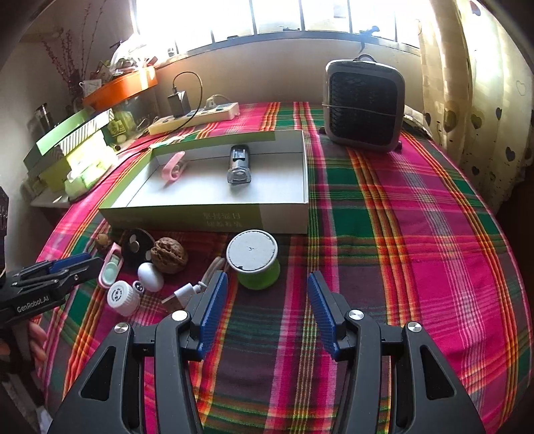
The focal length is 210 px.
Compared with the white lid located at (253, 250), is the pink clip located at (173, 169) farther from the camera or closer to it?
Farther.
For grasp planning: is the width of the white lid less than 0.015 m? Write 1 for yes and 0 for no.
0
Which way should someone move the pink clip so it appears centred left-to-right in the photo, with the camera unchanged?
Right.
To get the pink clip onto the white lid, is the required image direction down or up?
Down.
